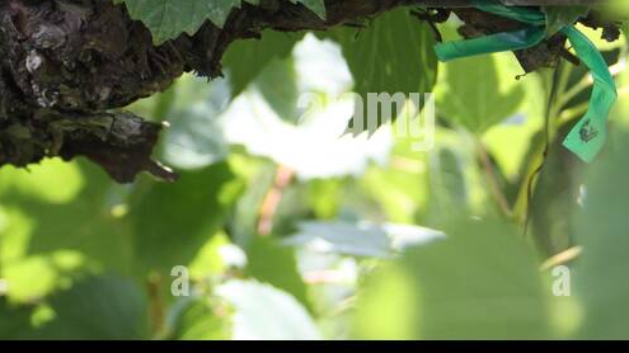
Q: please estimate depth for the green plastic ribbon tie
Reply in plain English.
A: The camera is 68.7 cm from the green plastic ribbon tie.
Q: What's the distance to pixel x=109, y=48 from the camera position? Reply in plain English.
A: Depth: 70.6 cm.
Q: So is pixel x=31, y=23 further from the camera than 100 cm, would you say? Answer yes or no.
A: no
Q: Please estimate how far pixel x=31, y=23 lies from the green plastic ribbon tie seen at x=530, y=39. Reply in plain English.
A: Around 15.1 cm, point to point.
